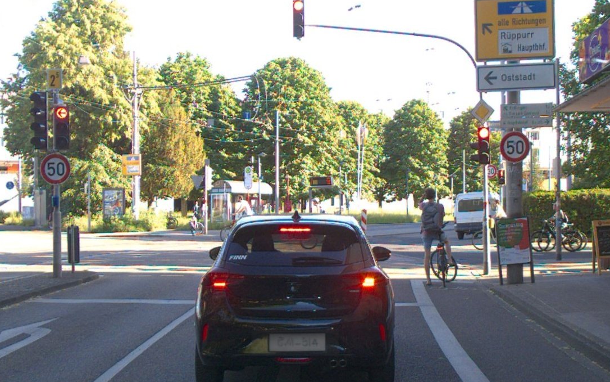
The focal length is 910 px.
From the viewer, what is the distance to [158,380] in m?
7.99

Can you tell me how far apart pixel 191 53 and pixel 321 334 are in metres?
72.1

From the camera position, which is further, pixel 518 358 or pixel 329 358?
pixel 518 358

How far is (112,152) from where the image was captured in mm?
61331

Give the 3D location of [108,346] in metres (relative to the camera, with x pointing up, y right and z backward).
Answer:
(-1.62, -2.16, -9.99)

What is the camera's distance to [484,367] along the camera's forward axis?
8705mm

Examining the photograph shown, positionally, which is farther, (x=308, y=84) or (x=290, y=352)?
(x=308, y=84)

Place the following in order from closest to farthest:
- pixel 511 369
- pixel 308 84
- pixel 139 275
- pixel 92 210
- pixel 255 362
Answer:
pixel 255 362, pixel 511 369, pixel 139 275, pixel 92 210, pixel 308 84

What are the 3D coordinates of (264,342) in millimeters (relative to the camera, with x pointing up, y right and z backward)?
(-1100, -313, -6929)

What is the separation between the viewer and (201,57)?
3079 inches

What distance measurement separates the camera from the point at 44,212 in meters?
66.1

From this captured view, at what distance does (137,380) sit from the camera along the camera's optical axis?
799cm

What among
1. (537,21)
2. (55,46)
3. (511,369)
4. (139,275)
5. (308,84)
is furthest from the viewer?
(308,84)

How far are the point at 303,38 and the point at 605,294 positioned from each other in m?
9.88

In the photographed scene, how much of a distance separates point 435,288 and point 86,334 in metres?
7.98

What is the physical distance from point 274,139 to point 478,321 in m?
63.4

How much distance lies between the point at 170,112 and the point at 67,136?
739 centimetres

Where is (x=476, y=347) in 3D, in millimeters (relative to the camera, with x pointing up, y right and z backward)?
(-1642, 1878, -9888)

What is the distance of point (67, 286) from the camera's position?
16748 millimetres

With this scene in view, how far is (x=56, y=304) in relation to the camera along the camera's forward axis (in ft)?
46.7

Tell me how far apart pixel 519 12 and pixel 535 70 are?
1142 millimetres

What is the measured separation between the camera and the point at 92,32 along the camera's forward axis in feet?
194

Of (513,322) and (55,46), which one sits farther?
(55,46)
